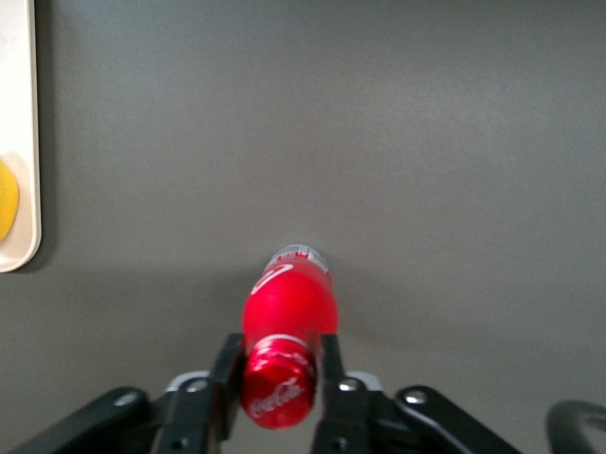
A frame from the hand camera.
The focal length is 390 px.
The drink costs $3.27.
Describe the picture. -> A black gripper holds a red Coca-Cola bottle over a plain grey surface, with part of a cream tray holding something yellow at the left edge.
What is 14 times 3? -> 42
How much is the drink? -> $3.27
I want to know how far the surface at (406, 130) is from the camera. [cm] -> 29.9 cm.
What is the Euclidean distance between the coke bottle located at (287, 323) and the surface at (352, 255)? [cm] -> 16.0 cm.
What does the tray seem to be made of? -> Plastic, it seems
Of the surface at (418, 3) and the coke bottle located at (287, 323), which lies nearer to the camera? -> The coke bottle located at (287, 323).
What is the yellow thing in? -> A cream tray
